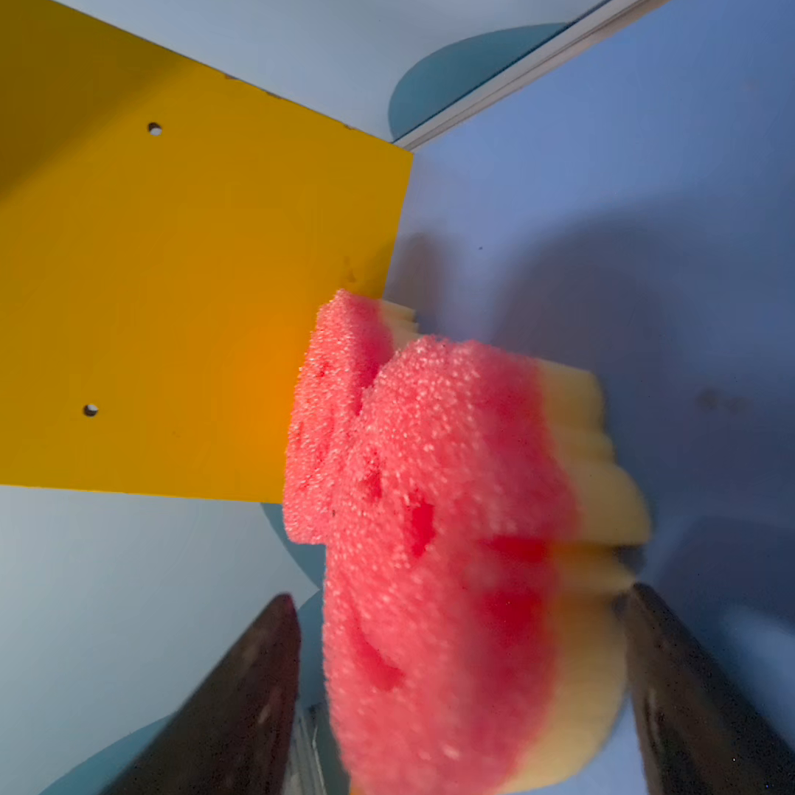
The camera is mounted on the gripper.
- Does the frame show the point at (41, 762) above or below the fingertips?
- In the frame, the point at (41, 762) is below the fingertips.
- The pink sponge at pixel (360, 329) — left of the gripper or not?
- Yes.
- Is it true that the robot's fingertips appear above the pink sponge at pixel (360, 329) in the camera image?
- No.
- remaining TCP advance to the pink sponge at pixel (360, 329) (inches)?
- I'd say 4.9 inches.
